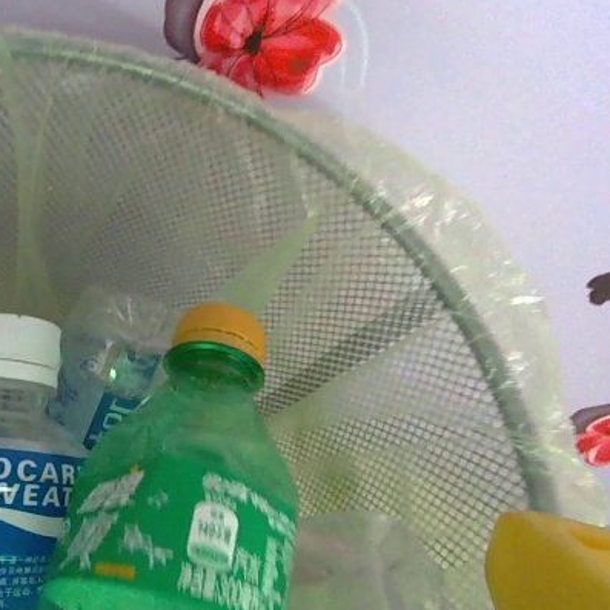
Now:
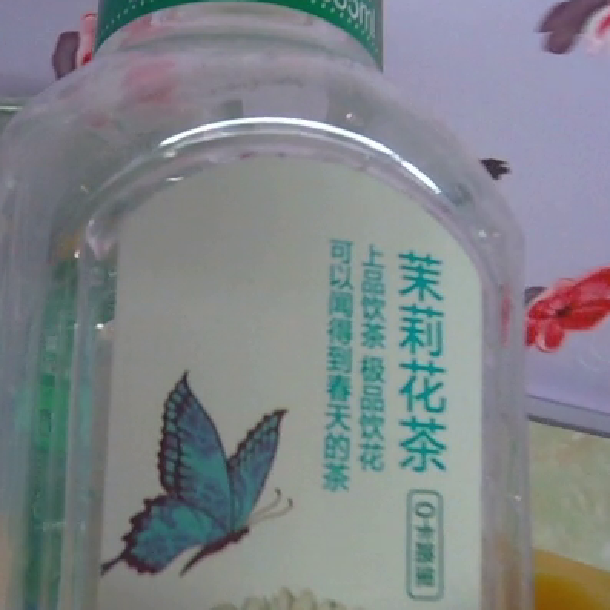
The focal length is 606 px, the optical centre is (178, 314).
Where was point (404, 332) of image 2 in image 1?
out of view
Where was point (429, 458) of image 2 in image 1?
out of view
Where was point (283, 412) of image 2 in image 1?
out of view
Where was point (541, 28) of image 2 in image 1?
out of view
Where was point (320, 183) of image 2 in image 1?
out of view
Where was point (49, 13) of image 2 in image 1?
out of view
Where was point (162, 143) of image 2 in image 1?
out of view
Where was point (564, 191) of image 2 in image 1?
out of view
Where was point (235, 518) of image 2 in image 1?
out of view
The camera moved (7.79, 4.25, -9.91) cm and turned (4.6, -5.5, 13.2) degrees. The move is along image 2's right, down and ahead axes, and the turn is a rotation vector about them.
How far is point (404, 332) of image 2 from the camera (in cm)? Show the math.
In image 1: out of view, so can't triangulate
Depth by eye ≈ 5.3 cm
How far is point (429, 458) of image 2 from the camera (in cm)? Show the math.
In image 1: out of view, so can't triangulate
Depth by eye ≈ 5.2 cm
